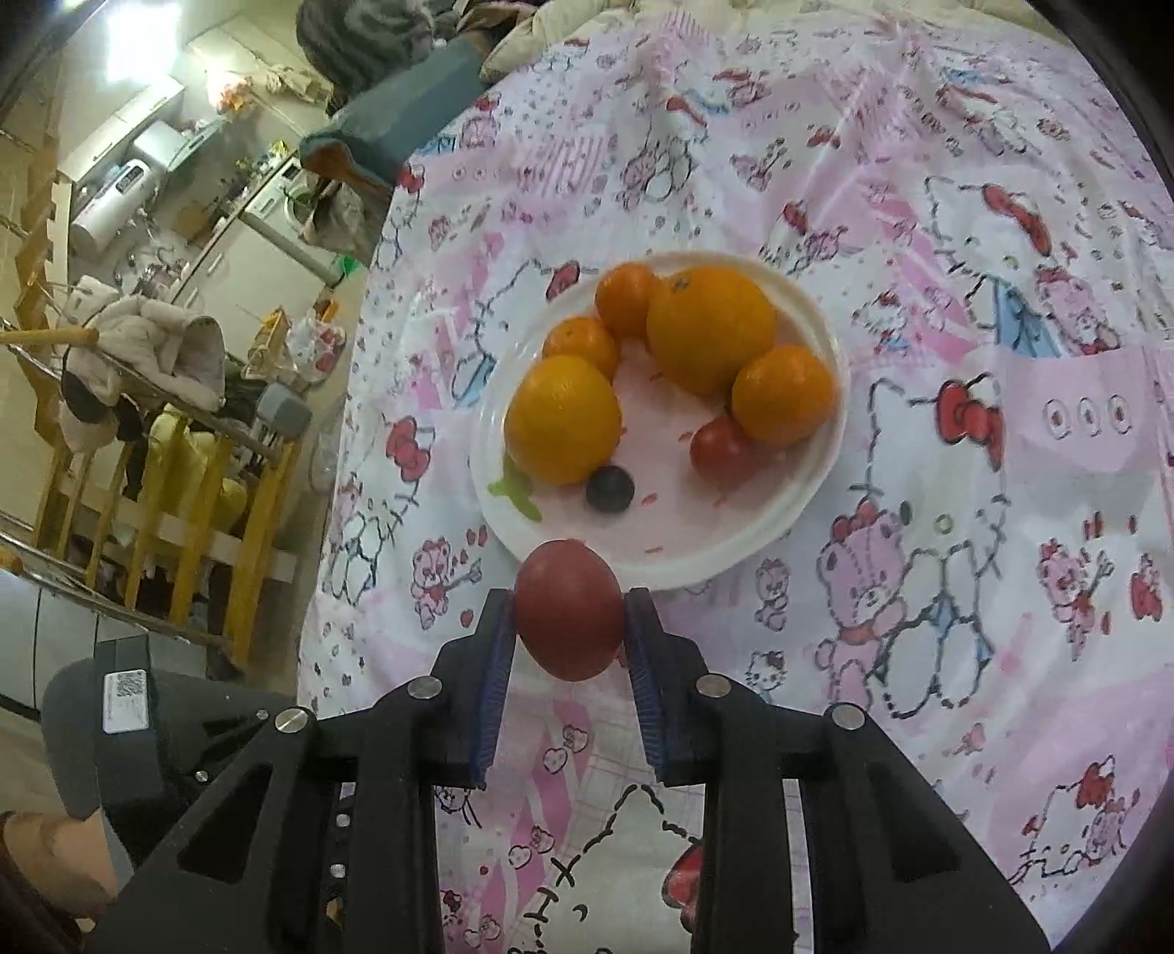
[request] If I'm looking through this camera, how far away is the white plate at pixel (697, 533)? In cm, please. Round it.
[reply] Around 19 centimeters.
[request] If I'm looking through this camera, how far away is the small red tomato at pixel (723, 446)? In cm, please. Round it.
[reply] Around 18 centimeters.
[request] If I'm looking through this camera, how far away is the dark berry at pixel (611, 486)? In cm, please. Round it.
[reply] Around 21 centimeters.
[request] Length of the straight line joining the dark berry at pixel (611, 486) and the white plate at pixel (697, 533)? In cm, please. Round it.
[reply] Around 5 centimeters.
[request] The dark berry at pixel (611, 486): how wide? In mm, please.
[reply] Around 25 millimeters.
